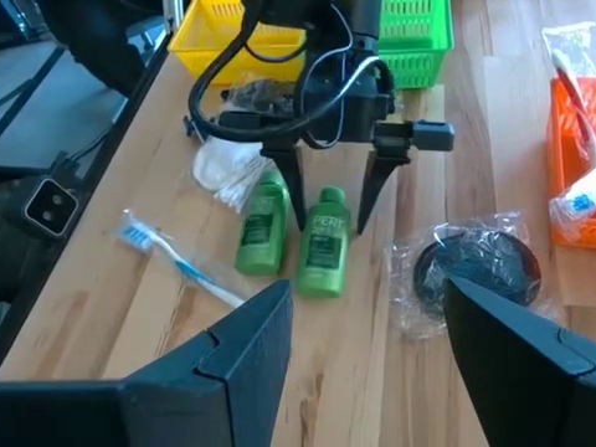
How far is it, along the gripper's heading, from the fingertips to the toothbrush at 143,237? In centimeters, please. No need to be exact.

24 centimeters.

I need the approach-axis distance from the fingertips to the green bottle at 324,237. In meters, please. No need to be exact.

0.21 meters.

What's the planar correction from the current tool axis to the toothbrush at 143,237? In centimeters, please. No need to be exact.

19 centimeters left / 8 centimeters down.

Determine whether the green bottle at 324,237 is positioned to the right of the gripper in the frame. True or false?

False.

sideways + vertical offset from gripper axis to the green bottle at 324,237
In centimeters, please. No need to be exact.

2 centimeters left / 7 centimeters down.

